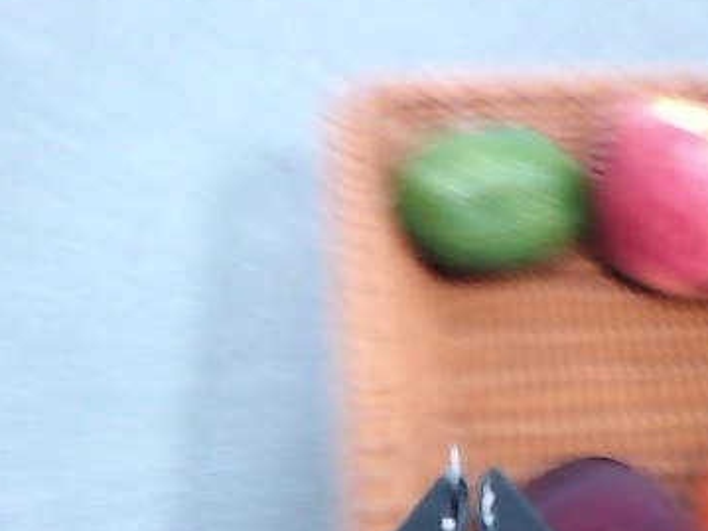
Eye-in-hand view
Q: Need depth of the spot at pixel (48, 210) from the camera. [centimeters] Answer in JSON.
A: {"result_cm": 43.3}
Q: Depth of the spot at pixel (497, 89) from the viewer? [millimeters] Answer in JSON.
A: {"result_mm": 383}
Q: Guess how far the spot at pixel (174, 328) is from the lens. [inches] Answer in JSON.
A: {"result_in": 14.4}
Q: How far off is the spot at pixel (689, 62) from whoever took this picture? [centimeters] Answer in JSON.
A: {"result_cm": 54.3}
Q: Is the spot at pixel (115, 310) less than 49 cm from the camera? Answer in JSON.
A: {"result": true}
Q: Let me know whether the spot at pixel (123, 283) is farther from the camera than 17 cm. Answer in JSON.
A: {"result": true}
